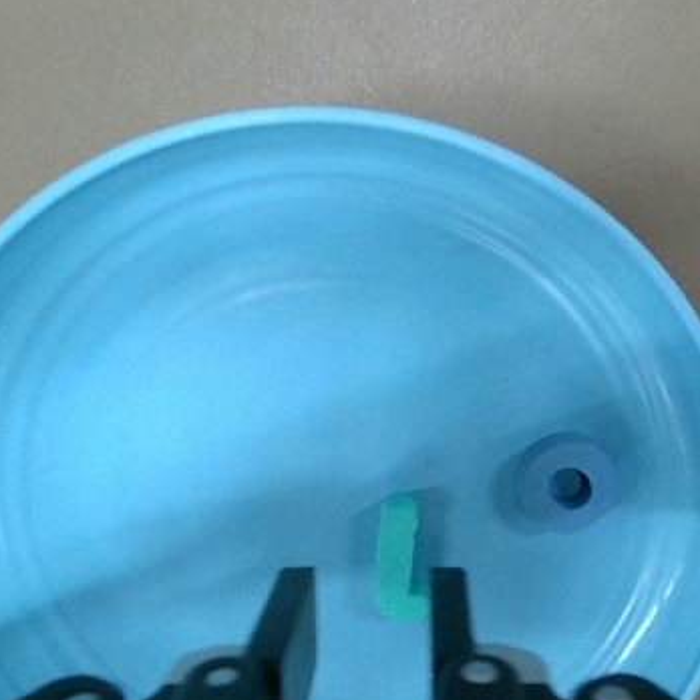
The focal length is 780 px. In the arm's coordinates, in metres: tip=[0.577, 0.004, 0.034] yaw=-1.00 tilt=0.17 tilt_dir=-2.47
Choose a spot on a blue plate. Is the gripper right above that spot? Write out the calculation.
Blue plate: at (272, 320)
Going straight down, the gripper lands at: (374, 538)
Error right in the image ≈ -0.022 m
Error up in the image ≈ 0.055 m
Image right, in the arm's axes = (cos(yaw), sin(yaw)) = (cos(-1.00), sin(-1.00)) = (0.540, -0.841)
Image up, in the arm's axes = (-sin(yaw), cos(yaw)) = (0.841, 0.540)
Move = error right * image right + error up * image up = -0.022 * (0.540, -0.841) + 0.055 * (0.841, 0.540) = (0.034, 0.048) m
Target = tip + move = (0.577, 0.004) + (0.034, 0.048) = (0.611, 0.052) m
Length of the move = sqrt(0.034^2 + 0.048^2) = 0.059 m
Lined up (within 0.02 m)? 0.059 >= 0.02, so no
